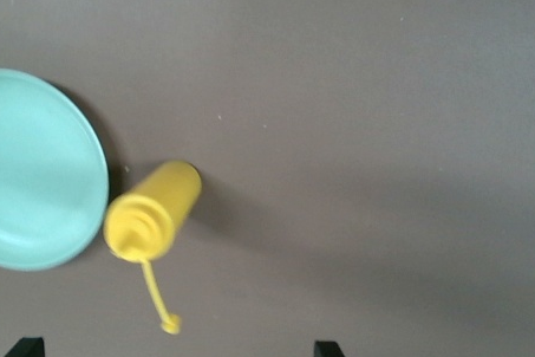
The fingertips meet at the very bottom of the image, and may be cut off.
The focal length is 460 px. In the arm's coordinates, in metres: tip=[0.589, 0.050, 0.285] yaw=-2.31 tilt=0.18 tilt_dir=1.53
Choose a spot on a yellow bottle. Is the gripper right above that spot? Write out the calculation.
Yellow bottle: at (154, 211)
Where the gripper would land: (242, 177)
Error right in the picture ~ -0.051 m
Error up in the picture ~ 0.007 m, ignoring height (the point only appears below the landing spot because of the viewpoint)
Picture right, in the arm's axes = (cos(yaw), sin(yaw)) = (cos(-2.31), sin(-2.31)) = (-0.674, -0.739)
Picture up, in the arm's axes = (-sin(yaw), cos(yaw)) = (0.739, -0.674)
Move = error right * picture right + error up * picture up = -0.051 * (-0.674, -0.739) + 0.007 * (0.739, -0.674) = (0.040, 0.033) m
Goal = tip + move = (0.589, 0.050) + (0.040, 0.033) = (0.629, 0.083) m
Length of the move = sqrt(0.040**2 + 0.033**2) = 0.052 m
Lined up (within 0.02 m)? 0.052 >= 0.02, so no
